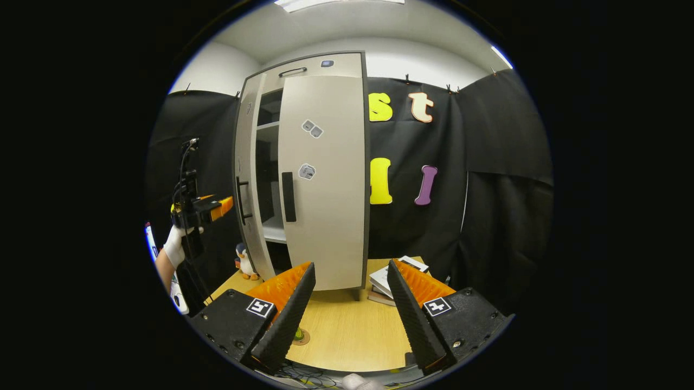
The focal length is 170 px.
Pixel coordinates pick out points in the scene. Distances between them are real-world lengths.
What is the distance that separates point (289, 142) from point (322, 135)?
3.53 inches

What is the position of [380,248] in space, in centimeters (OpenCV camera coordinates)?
(22.2, 30.8, 105.0)

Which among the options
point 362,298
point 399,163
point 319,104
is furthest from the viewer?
point 399,163

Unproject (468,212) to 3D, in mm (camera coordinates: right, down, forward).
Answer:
(815, 35, 873)

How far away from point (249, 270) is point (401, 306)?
858mm

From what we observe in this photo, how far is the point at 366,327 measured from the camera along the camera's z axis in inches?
16.96

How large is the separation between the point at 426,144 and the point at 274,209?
0.985 metres

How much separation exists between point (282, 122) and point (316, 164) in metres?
0.168

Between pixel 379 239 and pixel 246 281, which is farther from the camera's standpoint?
pixel 379 239

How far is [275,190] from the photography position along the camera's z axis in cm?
80.1

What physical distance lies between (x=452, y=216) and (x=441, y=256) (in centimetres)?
35.4

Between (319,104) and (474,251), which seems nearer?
(319,104)

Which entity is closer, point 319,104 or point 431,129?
point 319,104

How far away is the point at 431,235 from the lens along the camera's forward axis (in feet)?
3.275

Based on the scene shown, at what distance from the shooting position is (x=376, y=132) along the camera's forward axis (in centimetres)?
84.1

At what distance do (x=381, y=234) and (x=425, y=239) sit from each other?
1.033 feet

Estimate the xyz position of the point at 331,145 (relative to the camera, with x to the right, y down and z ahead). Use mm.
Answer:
(-44, -190, 410)

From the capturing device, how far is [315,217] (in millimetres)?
458

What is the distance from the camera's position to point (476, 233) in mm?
802

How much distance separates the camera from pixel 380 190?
942mm

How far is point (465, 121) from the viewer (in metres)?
0.694

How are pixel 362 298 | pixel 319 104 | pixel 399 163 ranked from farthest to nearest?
pixel 399 163 → pixel 362 298 → pixel 319 104

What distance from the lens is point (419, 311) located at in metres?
0.067
